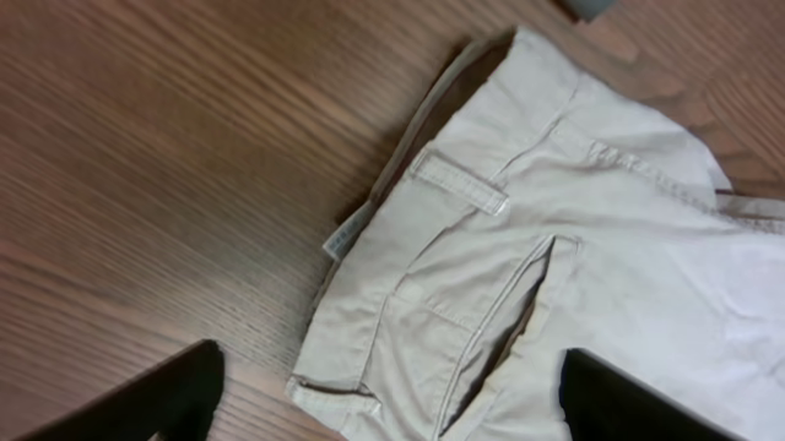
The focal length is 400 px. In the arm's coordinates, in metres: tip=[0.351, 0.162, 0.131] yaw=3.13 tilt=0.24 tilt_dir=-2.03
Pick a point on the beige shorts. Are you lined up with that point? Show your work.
Beige shorts: pixel (555, 219)
Where the gripper would land: (370, 231)
Offset right in the image ≈ 0.103 m
Offset up in the image ≈ 0.005 m
Image right, in the arm's axes = (cos(yaw), sin(yaw)) = (cos(3.13), sin(3.13)) = (-1.000, 0.012)
Image up, in the arm's axes = (-sin(yaw), cos(yaw)) = (-0.012, -1.000)
Move = offset right × image right + offset up × image up = 0.103 × (-1.000, 0.012) + 0.005 × (-0.012, -1.000) = (-0.103, -0.004) m
Goal = tip + move = (0.351, 0.162) + (-0.103, -0.004) = (0.248, 0.158) m
Length of the move = √((-0.103)² + (-0.004)²) = 0.103 m
Lined up (within 0.02 m)? 0.103 ≥ 0.02, so no
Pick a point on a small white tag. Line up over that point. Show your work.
Small white tag: pixel (341, 239)
Where the gripper would land: (370, 231)
Offset right in the image ≈ -0.015 m
Offset up in the image ≈ -0.007 m
Image right, in the arm's axes = (cos(yaw), sin(yaw)) = (cos(3.13), sin(3.13)) = (-1.000, 0.012)
Image up, in the arm's axes = (-sin(yaw), cos(yaw)) = (-0.012, -1.000)
Move = offset right × image right + offset up × image up = -0.015 × (-1.000, 0.012) + (-0.007) × (-0.012, -1.000) = (0.015, 0.007) m
Goal = tip + move = (0.351, 0.162) + (0.015, 0.007) = (0.366, 0.169) m
Length of the move = √(0.015² + 0.007²) = 0.017 m
Lined up before the move (within 0.02 m)? 0.017 < 0.02, so yes
